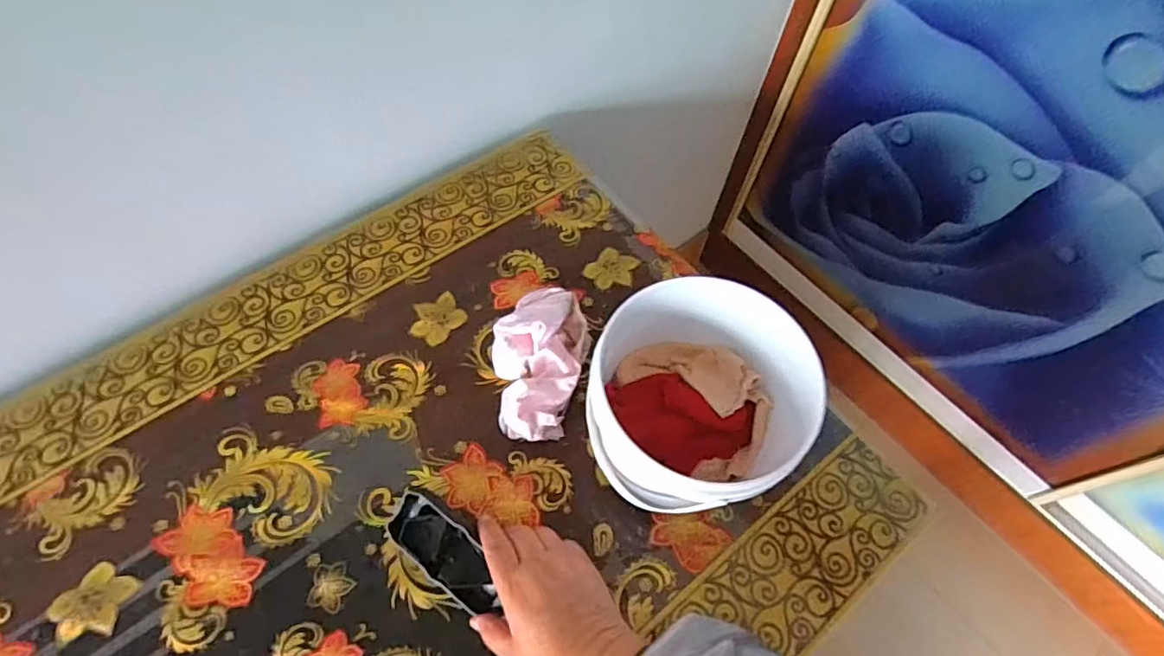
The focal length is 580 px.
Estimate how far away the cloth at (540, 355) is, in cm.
54.8
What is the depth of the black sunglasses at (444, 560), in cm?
46.1
